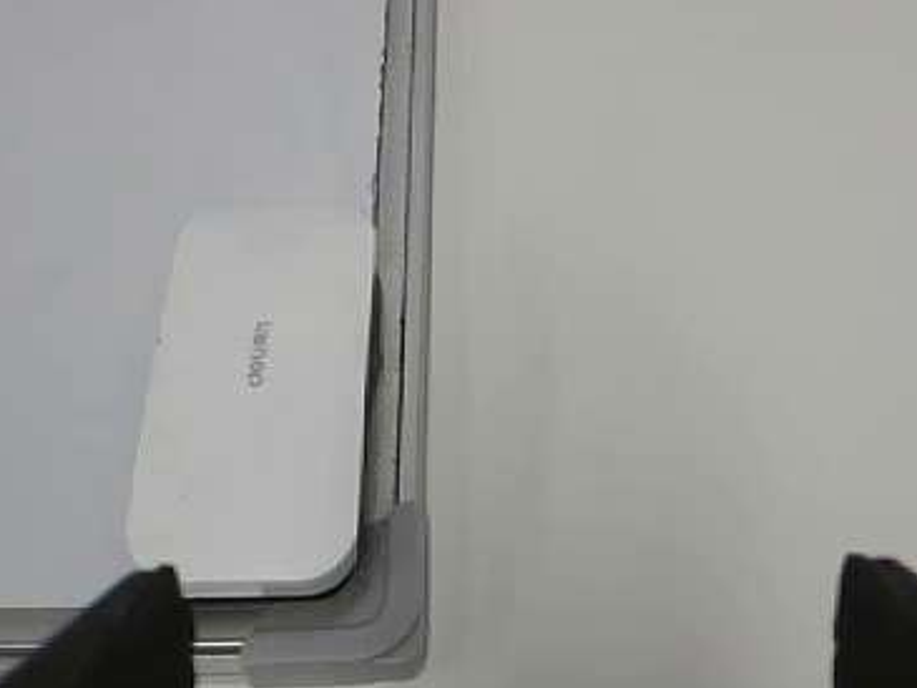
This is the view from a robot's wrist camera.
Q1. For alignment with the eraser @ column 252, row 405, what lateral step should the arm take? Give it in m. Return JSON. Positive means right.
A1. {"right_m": -0.067}

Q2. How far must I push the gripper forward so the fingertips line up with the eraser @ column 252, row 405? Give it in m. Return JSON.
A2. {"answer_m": 0.211}

